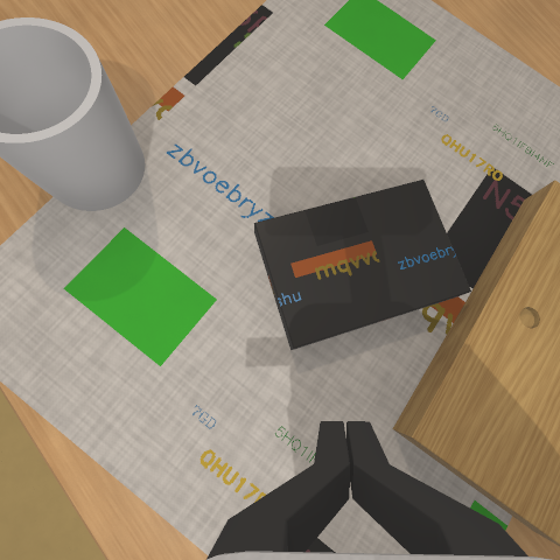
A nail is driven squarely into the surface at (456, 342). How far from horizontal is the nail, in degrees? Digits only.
0
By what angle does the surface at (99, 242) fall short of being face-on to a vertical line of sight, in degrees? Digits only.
0
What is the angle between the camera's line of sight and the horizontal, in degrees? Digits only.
76
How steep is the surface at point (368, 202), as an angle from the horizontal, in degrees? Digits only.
0
